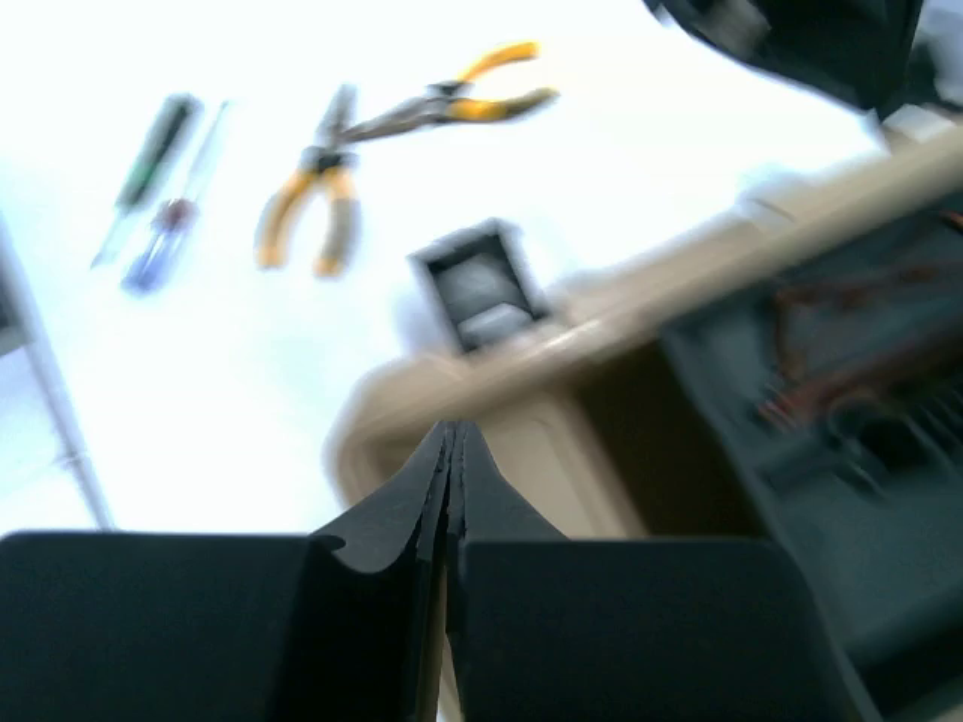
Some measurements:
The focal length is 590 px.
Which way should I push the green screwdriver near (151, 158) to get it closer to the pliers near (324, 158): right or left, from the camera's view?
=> right
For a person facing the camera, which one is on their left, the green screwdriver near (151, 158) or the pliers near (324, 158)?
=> the pliers
